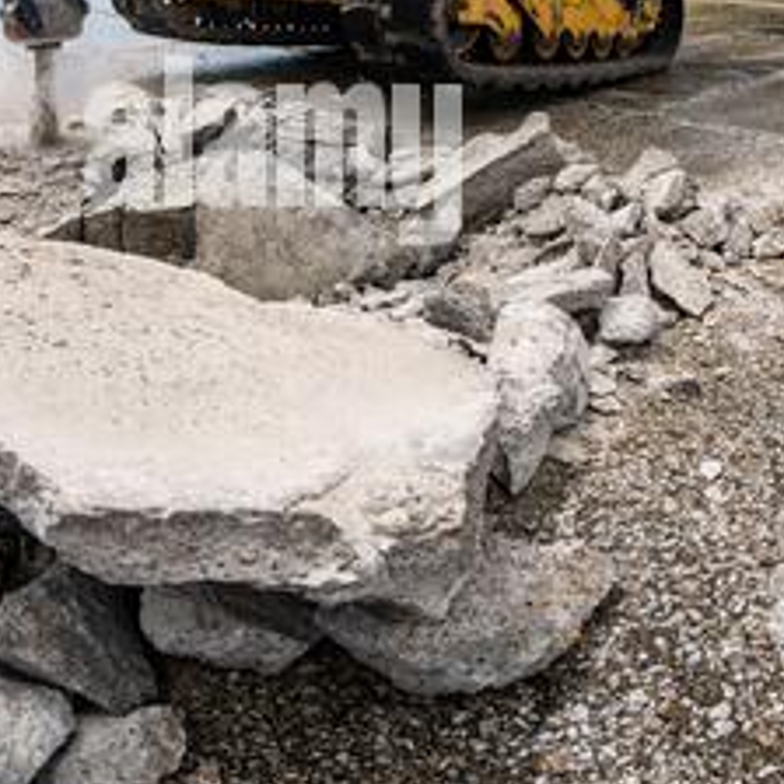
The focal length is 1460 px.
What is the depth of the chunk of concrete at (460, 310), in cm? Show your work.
Endpoints: (423, 310), (497, 310)
Actual size ≈ 19.6 cm
Size in pixels = 497 − 423 = 74 px
Depth = focal length × actual size ÷ size in pixels = 1460 × 19.6 ÷ 74 = 386.7 cm
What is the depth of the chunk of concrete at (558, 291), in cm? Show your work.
Endpoints: (503, 290), (614, 292)
Actual size ≈ 30.1 cm
Size in pixels = √((614 − 503)² + (292 − 290)²) = 111 px
Depth = focal length × actual size ÷ size in pixels = 1460 × 30.1 ÷ 111 = 395.9 cm
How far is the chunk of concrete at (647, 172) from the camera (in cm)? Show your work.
Endpoints: (618, 182), (678, 159)
Actual size ≈ 22.8 cm
Size in pixels = √((678 − 618)² + (182 − 159)²) = 64 px
Depth = focal length × actual size ÷ size in pixels = 1460 × 22.8 ÷ 64 = 520.1 cm
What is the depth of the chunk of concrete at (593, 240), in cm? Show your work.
Endpoints: (574, 196), (614, 274)
Actual size ≈ 25.9 cm
Size in pixels = √((614 − 574)² + (274 − 196)²) = 88 px
Depth = focal length × actual size ÷ size in pixels = 1460 × 25.9 ÷ 88 = 429.7 cm
